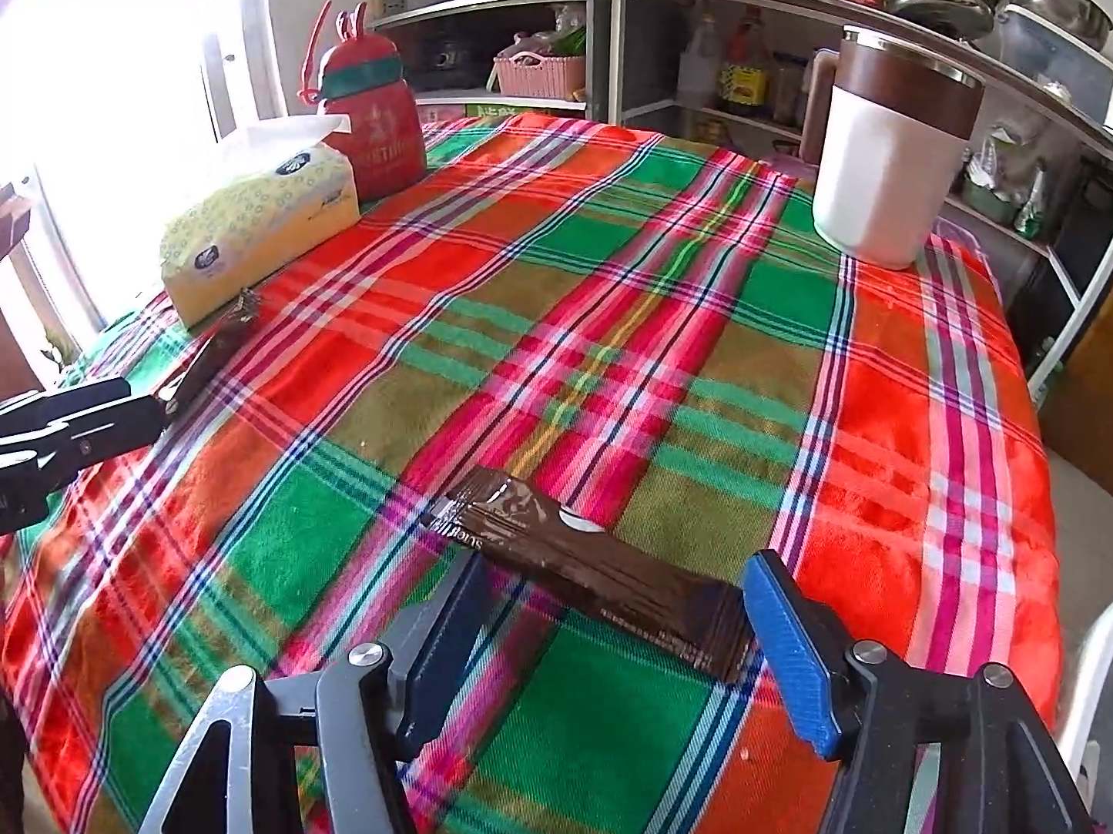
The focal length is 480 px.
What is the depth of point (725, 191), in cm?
27.4
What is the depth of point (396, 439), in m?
0.147
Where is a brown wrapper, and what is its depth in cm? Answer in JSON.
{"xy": [674, 608], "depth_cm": 11.0}
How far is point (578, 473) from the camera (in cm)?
14.1
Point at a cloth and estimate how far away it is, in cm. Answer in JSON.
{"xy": [618, 316], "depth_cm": 18.6}
